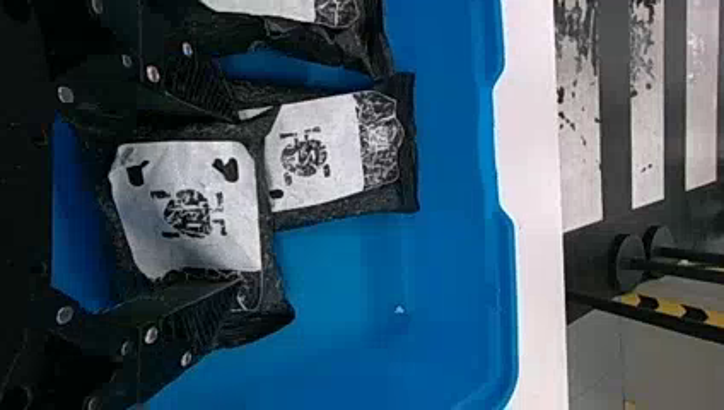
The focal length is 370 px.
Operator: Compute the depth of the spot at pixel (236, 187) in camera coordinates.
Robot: 0.168 metres
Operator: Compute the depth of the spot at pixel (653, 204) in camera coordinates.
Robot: 2.183 metres
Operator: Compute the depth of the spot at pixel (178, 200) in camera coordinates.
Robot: 0.162 metres
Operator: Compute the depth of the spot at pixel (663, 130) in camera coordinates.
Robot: 2.198 metres
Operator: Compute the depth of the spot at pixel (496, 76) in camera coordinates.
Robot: 0.212 metres
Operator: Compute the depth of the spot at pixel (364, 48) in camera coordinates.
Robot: 0.214 metres
